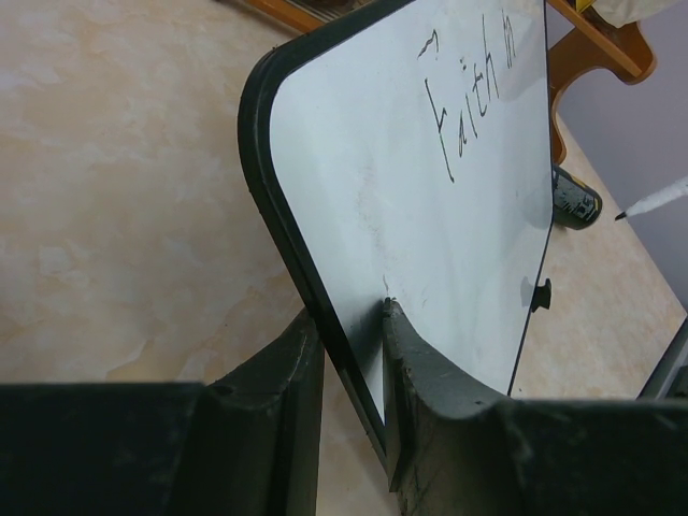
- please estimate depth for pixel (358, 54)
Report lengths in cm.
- About 12.7 centimeters
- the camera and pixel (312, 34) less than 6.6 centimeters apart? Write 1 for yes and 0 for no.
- 0
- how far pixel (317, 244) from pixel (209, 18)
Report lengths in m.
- About 0.347 meters
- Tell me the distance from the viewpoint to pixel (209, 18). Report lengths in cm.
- About 36.6 centimeters
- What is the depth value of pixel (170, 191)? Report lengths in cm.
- About 27.5 centimeters
